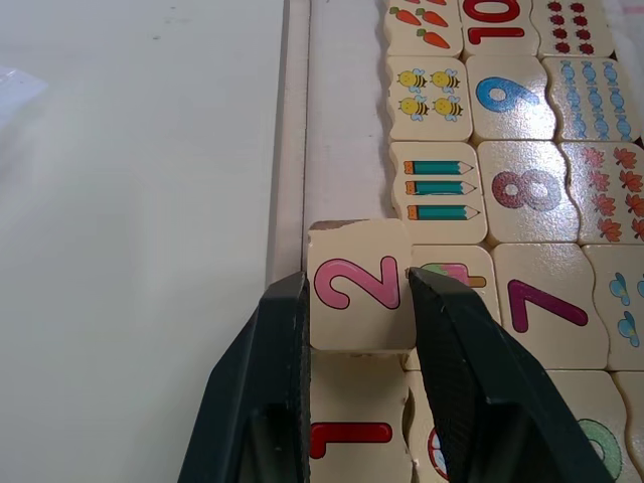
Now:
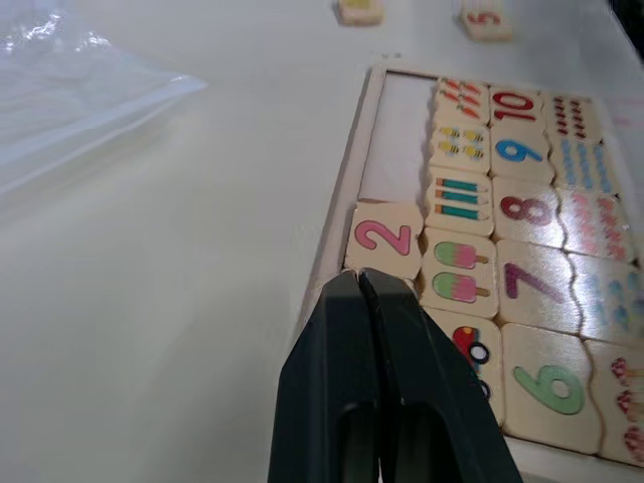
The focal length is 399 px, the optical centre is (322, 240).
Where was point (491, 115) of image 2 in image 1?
[464, 38]
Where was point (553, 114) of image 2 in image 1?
[548, 19]
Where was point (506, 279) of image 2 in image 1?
[511, 305]
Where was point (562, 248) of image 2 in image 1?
[578, 239]
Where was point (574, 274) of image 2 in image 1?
[594, 277]
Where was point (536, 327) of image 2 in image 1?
[555, 369]
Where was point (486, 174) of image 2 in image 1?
[468, 141]
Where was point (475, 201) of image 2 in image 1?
[459, 190]
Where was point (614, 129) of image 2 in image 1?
[627, 25]
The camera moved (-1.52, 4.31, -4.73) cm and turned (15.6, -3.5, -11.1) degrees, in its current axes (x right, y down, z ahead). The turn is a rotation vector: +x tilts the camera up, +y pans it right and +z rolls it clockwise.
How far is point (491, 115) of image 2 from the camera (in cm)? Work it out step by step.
Match in image 1: (464, 38)
Lens distortion: small
Corrected for the turn = (464, 38) rotated by (-15.6, 3.5, 11.1) degrees = (503, 187)
Shift in y = 187 − 115 = 72 px
Pixels from centre = 187 − 240 = -53 px
Depth = (focal length × move down − pixels from centre × move ahead) / shift = (399 × 4.31 − (-53) × (-4.73)) / 72 = (1719.69 − 250.69) / 72 = 1469 / 72 = 20.4 cm
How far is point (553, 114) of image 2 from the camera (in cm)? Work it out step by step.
Match in image 1: (548, 19)
Lens distortion: small
Corrected for the turn = (548, 19) rotated by (-15.6, 3.5, 11.1) degrees = (586, 184)
Shift in y = 184 − 114 = 70 px
Pixels from centre = 184 − 240 = -56 px
Depth = (focal length × move down − pixels from centre × move ahead) / shift = (399 × 4.31 − (-56) × (-4.73)) / 70 = (1719.69 − 264.88) / 70 = 1454.81 / 70 = 20.8 cm
